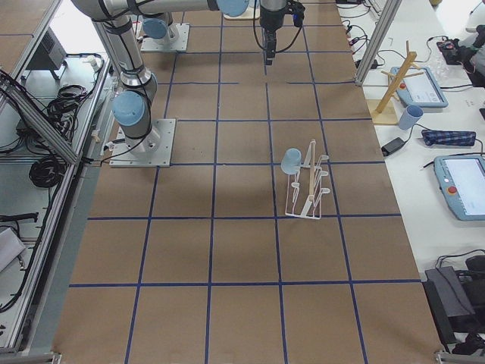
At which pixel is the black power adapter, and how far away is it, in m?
(398, 142), 1.300 m
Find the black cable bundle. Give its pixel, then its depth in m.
(46, 171), 1.994 m
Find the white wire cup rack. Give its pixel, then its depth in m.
(304, 186), 1.116 m
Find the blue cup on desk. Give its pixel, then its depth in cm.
(412, 113), 131.0 cm
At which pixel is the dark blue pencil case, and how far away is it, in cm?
(430, 138), 130.4 cm
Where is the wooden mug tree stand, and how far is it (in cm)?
(385, 110), 140.0 cm
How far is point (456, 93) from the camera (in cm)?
148.5
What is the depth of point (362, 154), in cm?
119.8
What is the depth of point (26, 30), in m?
1.59
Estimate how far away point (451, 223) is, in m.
1.12
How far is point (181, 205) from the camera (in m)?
1.09
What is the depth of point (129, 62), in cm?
98.4
